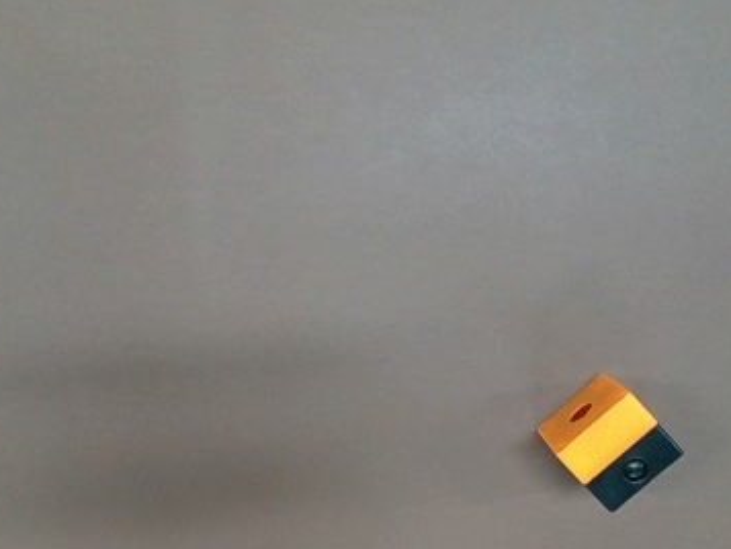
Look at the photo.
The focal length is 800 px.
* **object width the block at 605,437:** 90 mm
